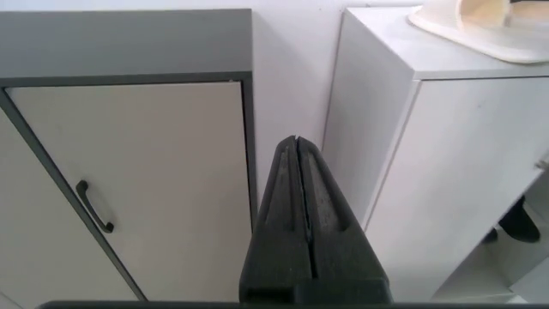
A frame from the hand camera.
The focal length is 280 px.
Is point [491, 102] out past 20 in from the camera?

Nope.

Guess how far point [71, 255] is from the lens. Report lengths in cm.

That's 43.2 cm.

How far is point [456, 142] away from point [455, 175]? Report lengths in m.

Around 0.056 m, point to point.

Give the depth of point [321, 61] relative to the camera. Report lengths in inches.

Point [321, 61] sits about 19.3 in away.

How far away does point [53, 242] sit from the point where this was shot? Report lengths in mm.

About 409 mm from the camera.

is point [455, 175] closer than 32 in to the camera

Yep.

